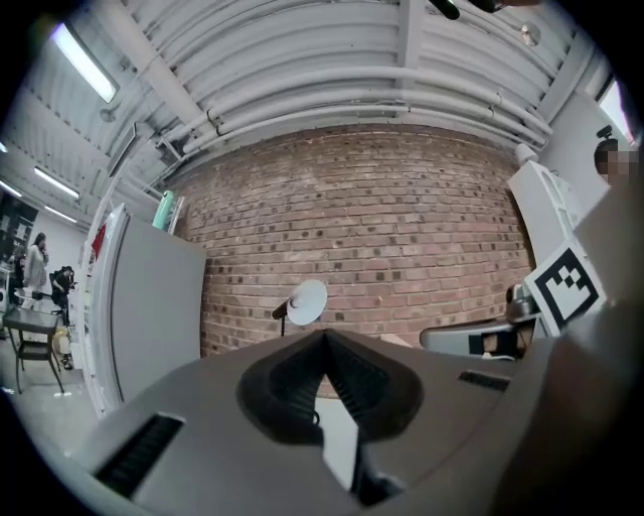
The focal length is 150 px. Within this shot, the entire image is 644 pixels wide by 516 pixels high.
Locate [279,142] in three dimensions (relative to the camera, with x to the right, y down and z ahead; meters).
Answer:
(-0.365, -0.956, 1.054)

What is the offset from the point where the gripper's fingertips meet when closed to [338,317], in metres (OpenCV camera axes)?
(0.062, 0.224, 0.560)

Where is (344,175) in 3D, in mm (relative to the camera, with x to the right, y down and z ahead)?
(131, -506, 864)

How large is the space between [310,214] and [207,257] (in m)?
0.739

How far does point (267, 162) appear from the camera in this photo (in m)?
1.002

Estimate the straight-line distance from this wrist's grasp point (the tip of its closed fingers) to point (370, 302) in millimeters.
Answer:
614

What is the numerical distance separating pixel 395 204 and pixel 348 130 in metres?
0.768

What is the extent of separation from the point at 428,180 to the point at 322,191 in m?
0.672

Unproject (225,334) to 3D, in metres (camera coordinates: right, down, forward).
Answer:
(-0.553, 0.433, 0.722)

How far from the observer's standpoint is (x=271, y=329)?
2.292 feet

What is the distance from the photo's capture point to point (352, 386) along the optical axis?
7.3 cm

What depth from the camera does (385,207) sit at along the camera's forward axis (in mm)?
774

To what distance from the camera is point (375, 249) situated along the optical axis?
72.5 centimetres

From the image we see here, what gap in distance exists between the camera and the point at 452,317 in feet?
1.908

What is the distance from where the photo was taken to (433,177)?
78.2cm

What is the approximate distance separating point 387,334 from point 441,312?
0.286 m

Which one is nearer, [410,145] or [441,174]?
[441,174]

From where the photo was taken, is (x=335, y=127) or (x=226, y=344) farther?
(x=335, y=127)

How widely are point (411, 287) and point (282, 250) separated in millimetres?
676

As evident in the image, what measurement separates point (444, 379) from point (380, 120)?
1.590 m

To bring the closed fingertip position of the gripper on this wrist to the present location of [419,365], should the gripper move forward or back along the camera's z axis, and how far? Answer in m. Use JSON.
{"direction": "back", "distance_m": 0.057}

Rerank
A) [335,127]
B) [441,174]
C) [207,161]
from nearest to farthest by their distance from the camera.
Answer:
[441,174], [335,127], [207,161]

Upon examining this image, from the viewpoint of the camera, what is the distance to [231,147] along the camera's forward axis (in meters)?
1.165

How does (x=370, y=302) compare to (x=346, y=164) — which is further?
(x=346, y=164)

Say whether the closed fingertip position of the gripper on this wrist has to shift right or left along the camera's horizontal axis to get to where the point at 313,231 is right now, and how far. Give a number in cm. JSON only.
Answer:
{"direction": "left", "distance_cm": 6.1}

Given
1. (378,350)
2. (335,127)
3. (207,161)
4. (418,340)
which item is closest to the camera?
(378,350)

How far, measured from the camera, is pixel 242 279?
0.790 m
